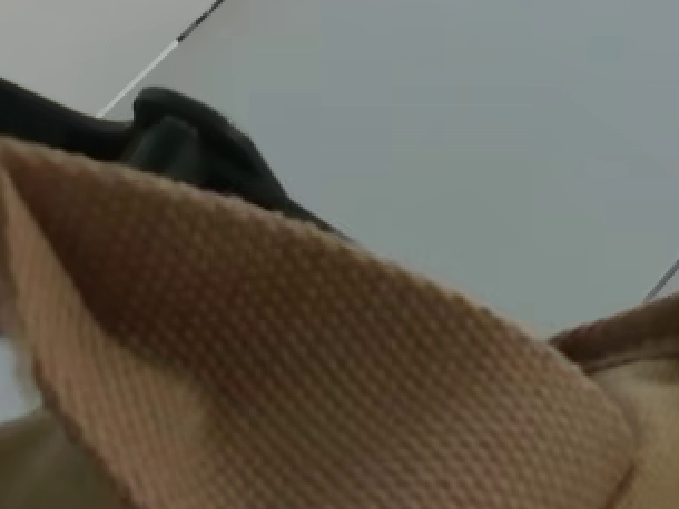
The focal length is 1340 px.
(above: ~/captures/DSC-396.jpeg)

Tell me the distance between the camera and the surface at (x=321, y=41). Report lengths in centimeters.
89.1
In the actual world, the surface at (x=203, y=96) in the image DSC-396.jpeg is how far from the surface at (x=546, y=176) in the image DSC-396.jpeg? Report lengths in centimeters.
25.0
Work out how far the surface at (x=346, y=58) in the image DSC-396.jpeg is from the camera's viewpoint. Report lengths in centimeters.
87.4
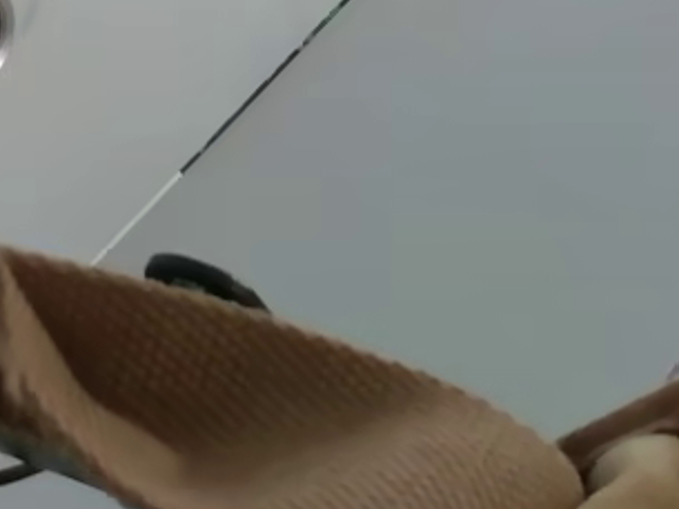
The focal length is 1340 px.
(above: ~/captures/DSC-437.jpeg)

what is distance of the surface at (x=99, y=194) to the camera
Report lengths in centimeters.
92.2
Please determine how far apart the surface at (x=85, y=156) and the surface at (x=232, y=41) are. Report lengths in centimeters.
13.6
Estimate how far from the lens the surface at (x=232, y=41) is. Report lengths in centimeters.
95.7
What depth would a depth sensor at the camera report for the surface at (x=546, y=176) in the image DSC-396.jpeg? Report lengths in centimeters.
76.7
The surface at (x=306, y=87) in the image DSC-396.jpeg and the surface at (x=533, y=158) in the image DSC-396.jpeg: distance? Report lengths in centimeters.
17.1
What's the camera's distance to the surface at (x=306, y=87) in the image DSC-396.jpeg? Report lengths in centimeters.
87.1
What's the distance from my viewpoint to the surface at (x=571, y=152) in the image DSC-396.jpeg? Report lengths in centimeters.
77.1
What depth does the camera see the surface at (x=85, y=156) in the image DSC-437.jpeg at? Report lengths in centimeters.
90.5
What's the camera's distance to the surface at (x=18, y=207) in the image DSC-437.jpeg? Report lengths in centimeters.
88.3
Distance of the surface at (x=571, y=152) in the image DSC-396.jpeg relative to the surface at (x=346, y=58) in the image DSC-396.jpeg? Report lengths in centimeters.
17.8
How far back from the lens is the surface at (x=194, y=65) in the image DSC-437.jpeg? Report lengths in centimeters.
94.1
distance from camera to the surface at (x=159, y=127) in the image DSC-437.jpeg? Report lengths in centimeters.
93.8
